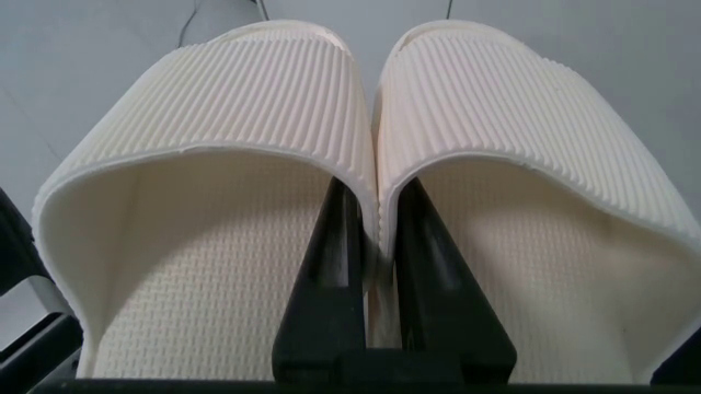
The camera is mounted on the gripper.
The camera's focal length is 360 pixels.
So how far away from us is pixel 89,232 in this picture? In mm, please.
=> Relative to the camera, pixel 89,232 sits at a depth of 119 millimeters.
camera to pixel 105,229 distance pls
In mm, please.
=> In camera coordinates, pixel 105,229 has a depth of 124 millimeters.
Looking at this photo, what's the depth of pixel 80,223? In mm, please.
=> The camera sees pixel 80,223 at a depth of 114 millimeters.
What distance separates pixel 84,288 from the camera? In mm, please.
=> Relative to the camera, pixel 84,288 sits at a depth of 117 millimeters.
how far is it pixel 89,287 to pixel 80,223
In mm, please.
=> Pixel 80,223 lies at a distance from pixel 89,287 of about 22 millimeters.
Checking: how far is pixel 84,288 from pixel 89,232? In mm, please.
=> A string stretched from pixel 84,288 to pixel 89,232 would measure 18 millimeters.
